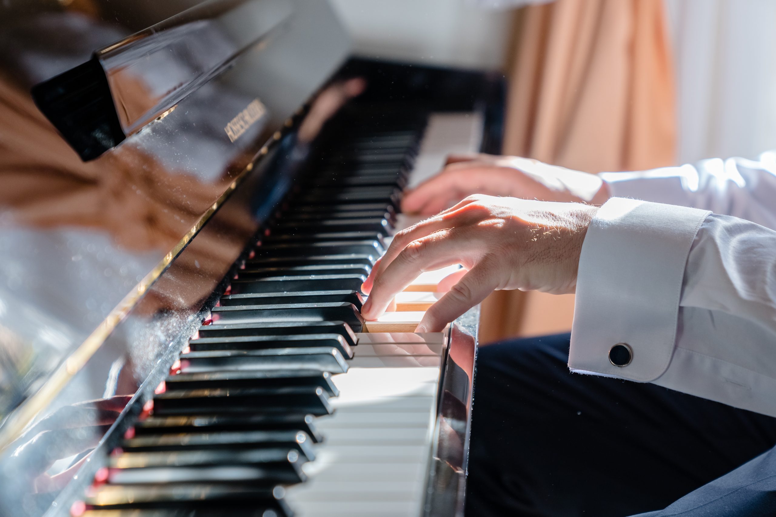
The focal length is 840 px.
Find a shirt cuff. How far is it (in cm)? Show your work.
Pixel: (631, 287)
Endpoints: (611, 376), (651, 202)
Apparent span = √((651 − 611)² + (376 − 202)²) = 179 px
True span ≈ 9.4 cm
Distance = focal length × true span ÷ apparent span = 840 × 9.4 ÷ 179 = 44.1 cm
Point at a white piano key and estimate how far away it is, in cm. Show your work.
Pixel: (364, 471)
Endpoints: (302, 470), (424, 473)
Apparent span = √((424 − 302)² + (473 − 470)²) = 122 px
True span ≈ 5.3 cm
Distance = focal length × true span ÷ apparent span = 840 × 5.3 ÷ 122 = 36.5 cm
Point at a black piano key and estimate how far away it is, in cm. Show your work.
Pixel: (205, 468)
Endpoints: (110, 473), (306, 460)
Apparent span = √((306 − 110)² + (473 − 460)²) = 196 px
True span ≈ 8.6 cm
Distance = focal length × true span ÷ apparent span = 840 × 8.6 ÷ 196 = 36.9 cm
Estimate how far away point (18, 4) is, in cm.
43.0
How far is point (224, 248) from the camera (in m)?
0.49
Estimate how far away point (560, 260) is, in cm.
45.1
